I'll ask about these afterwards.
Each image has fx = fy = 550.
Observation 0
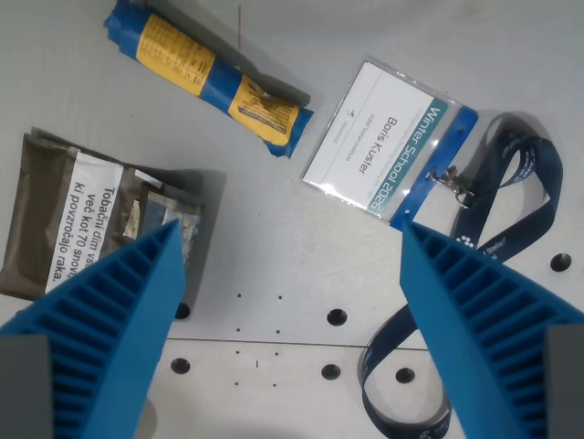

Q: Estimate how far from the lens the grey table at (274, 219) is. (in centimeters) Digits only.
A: 45.6
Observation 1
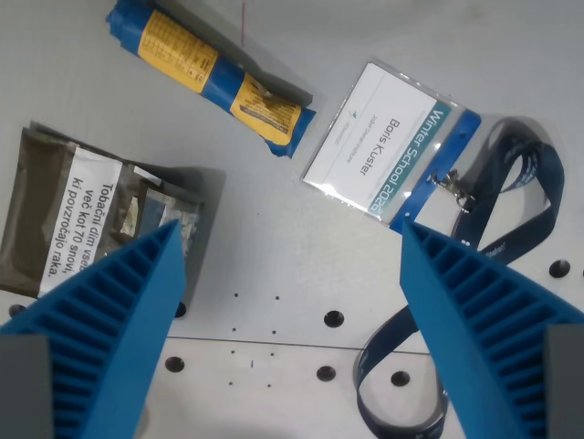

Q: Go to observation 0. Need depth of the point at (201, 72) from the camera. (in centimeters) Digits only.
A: 37.4
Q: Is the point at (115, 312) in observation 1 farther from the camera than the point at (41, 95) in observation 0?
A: No.
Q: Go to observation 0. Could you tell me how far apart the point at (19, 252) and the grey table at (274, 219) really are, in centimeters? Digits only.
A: 21.2
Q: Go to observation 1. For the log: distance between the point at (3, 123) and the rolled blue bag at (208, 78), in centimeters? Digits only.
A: 16.9
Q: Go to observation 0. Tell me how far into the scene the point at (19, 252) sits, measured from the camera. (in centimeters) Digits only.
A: 46.0
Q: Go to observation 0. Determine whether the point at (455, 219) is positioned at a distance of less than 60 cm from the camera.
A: Yes.
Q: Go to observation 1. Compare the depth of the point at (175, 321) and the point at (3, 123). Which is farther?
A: point at (175, 321)
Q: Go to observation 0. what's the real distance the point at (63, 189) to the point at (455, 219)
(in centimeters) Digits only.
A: 31.6
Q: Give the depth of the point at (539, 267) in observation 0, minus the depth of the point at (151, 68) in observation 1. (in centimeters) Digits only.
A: 7.5
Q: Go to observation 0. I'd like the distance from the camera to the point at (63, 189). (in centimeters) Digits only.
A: 43.9
